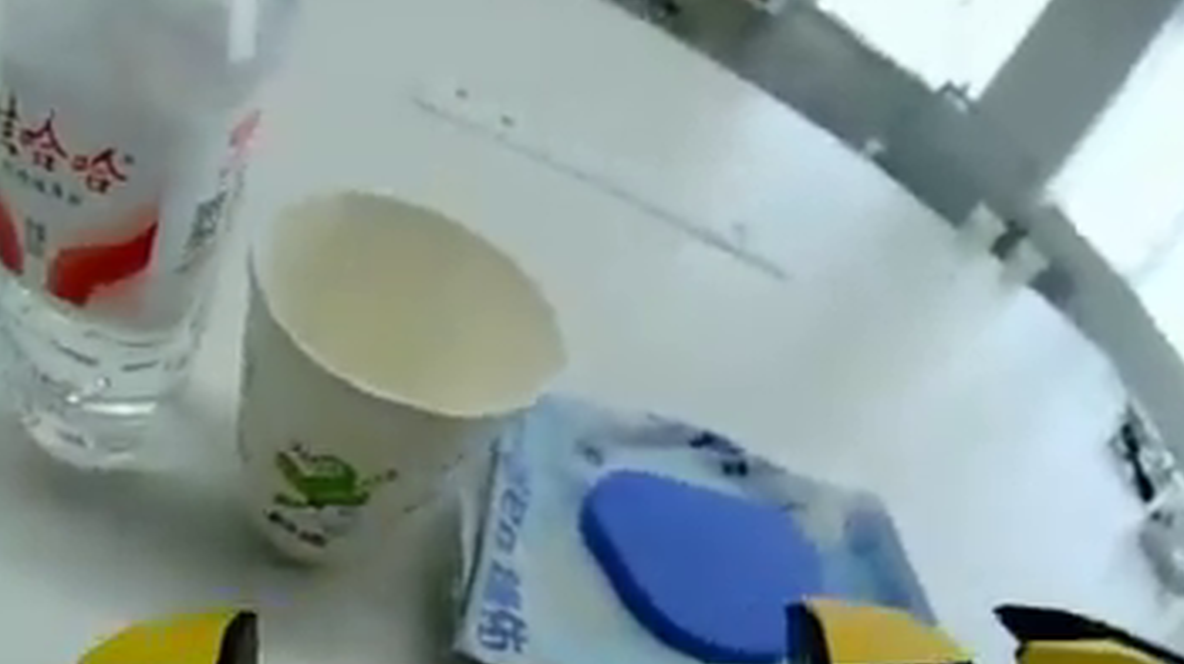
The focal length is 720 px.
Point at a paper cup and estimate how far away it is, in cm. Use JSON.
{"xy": [403, 338], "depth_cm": 18.6}
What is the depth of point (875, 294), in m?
0.57
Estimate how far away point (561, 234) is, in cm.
37.8
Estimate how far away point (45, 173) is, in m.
0.11
